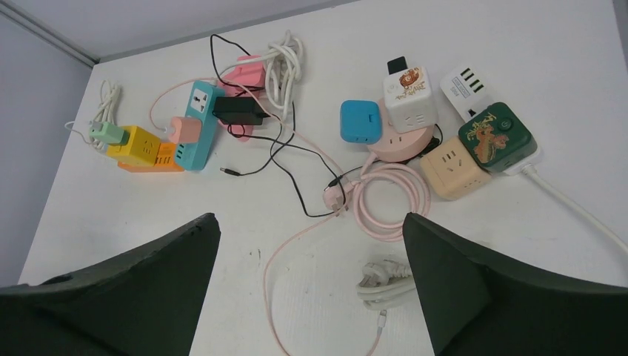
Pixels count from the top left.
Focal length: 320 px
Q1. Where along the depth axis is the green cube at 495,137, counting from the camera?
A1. approximately 33.5 cm

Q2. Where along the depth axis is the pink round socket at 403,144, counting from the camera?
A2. approximately 42.1 cm

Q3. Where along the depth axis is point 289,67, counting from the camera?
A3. approximately 57.1 cm

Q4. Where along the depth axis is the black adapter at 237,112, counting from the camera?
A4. approximately 51.6 cm

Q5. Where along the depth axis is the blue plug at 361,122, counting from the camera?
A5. approximately 44.3 cm

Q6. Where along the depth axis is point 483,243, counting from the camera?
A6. approximately 39.2 cm

